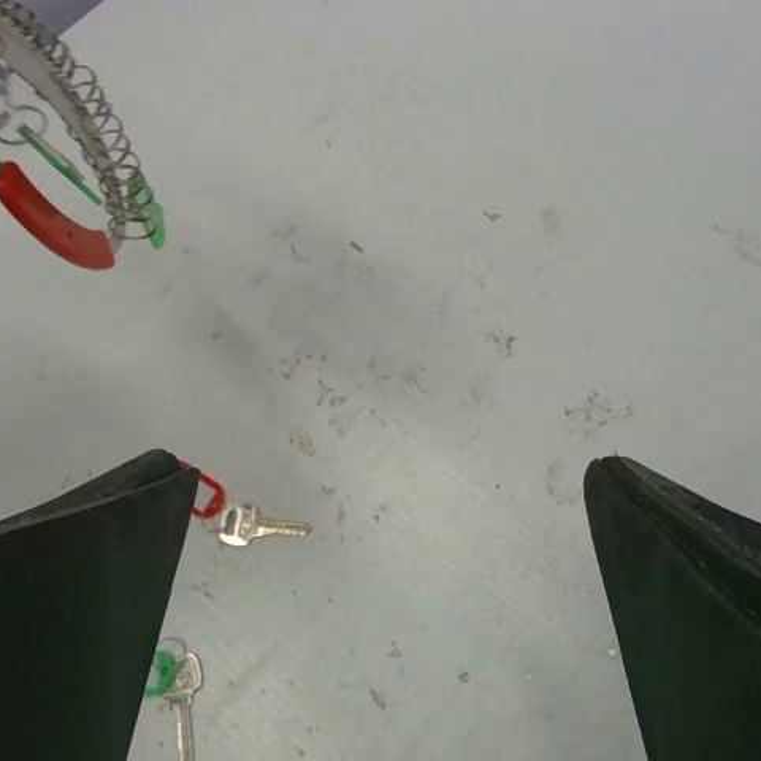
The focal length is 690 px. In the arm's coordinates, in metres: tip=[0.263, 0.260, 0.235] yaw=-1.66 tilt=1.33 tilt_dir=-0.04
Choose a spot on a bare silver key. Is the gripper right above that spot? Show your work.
Bare silver key: pixel (248, 523)
Going straight down, the gripper lands at: (473, 607)
Offset right in the picture ≈ -0.127 m
Offset up in the picture ≈ 0.049 m
Picture right, in the arm's axes = (cos(yaw), sin(yaw)) = (cos(-1.66), sin(-1.66)) = (-0.089, -0.996)
Picture up, in the arm's axes = (-sin(yaw), cos(yaw)) = (0.996, -0.089)
Move = offset right × picture right + offset up × picture up = -0.127 × (-0.089, -0.996) + 0.049 × (0.996, -0.089) = (0.060, 0.122) m
Target = tip + move = (0.263, 0.260) + (0.060, 0.122) = (0.323, 0.382) m
Length of the move = √(0.060² + 0.122²) = 0.136 m
Lined up (within 0.02 m)? 0.136 ≥ 0.02, so no
